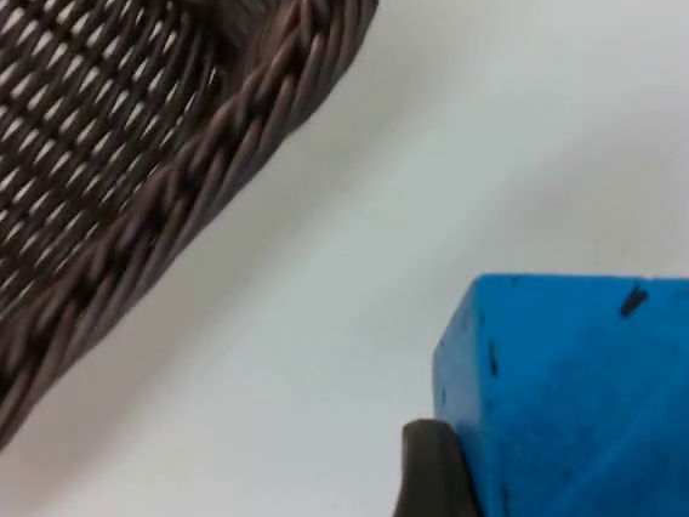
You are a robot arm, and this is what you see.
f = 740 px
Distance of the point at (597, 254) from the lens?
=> 312 millimeters
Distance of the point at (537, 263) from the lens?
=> 311 millimeters
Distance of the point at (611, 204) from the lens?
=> 315 millimeters
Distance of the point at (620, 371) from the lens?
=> 94 millimeters
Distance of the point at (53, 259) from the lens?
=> 313 millimeters
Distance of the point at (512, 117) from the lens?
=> 322 millimeters
